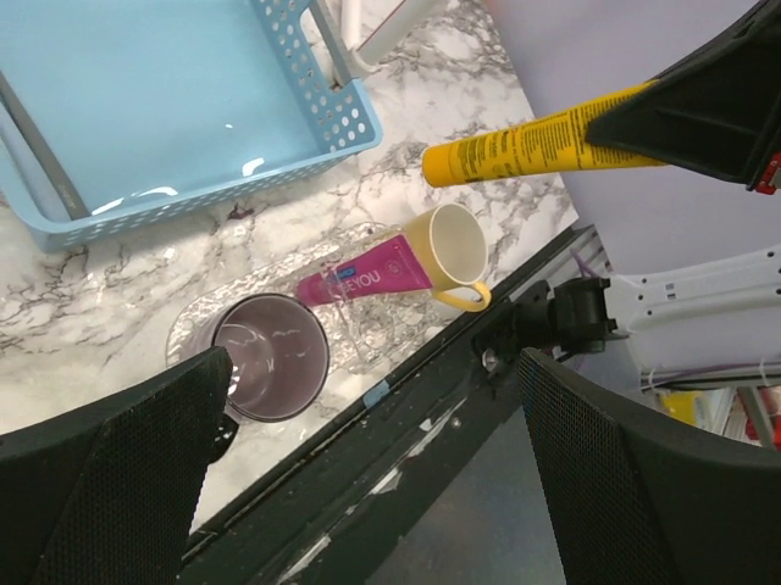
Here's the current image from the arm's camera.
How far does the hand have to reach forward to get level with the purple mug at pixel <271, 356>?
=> 14.3 centimetres
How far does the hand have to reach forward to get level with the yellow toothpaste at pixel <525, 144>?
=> 17.0 centimetres
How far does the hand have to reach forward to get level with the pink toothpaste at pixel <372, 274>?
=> 16.9 centimetres
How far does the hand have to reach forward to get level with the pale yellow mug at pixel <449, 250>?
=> 28.2 centimetres
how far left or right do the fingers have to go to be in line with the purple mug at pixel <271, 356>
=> Left by 9.8 centimetres
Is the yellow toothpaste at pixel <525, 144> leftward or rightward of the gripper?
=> Right
